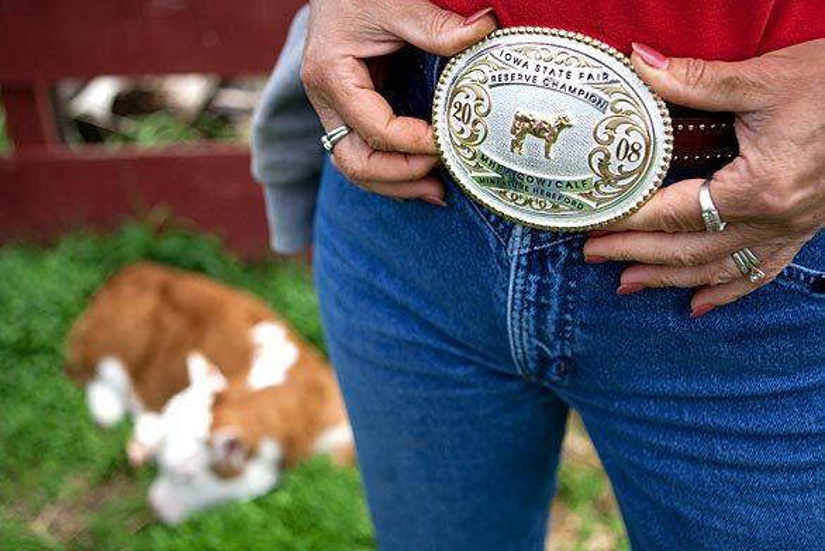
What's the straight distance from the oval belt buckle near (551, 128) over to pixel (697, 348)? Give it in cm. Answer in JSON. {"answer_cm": 12.4}
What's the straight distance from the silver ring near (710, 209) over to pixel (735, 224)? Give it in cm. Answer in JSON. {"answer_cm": 1.7}
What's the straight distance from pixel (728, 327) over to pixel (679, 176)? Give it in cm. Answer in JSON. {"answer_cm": 7.4}
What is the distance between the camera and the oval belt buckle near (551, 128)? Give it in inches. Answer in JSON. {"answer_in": 26.5}
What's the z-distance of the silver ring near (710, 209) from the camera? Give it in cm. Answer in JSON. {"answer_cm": 65.4}
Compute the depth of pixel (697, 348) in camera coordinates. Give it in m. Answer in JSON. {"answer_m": 0.705}
